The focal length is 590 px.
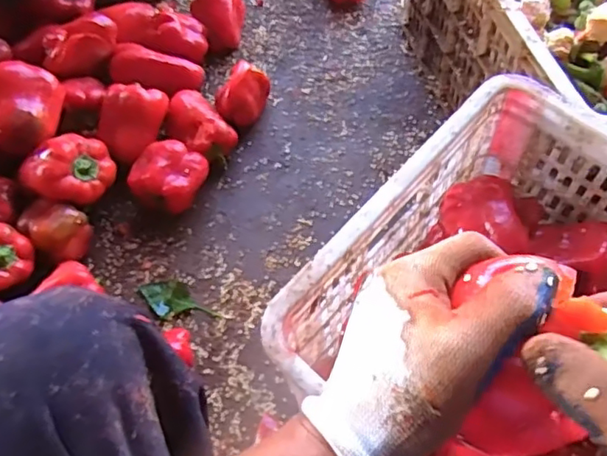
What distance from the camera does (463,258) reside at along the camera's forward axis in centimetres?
30.1

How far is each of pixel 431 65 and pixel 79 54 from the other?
0.521 metres

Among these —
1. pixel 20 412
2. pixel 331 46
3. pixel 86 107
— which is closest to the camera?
pixel 20 412

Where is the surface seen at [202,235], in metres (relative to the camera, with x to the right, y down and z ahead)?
(-0.135, 0.009, 0.812)

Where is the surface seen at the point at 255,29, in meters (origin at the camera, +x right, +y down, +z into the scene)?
(-0.079, -0.333, 0.985)

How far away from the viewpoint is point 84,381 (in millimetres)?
308

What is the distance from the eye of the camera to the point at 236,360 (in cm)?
74.0

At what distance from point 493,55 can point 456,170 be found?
6.86 inches

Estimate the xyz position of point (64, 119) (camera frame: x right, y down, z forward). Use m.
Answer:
(-0.334, -0.153, 0.854)

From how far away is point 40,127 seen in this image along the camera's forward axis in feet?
2.535

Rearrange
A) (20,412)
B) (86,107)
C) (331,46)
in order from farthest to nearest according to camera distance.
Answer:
1. (331,46)
2. (86,107)
3. (20,412)

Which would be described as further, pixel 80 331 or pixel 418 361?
pixel 80 331

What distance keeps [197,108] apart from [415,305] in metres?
0.612

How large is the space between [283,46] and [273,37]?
0.025 metres

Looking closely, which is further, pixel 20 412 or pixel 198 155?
pixel 198 155

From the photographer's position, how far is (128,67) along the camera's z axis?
88.7cm

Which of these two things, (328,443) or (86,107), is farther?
(86,107)

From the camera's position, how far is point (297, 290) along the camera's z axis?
459 millimetres

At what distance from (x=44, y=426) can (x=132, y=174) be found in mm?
542

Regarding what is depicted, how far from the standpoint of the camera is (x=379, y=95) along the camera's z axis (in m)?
0.900

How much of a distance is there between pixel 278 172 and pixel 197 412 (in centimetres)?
53.9

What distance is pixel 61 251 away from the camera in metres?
0.772

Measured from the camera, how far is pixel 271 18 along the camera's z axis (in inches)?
39.20
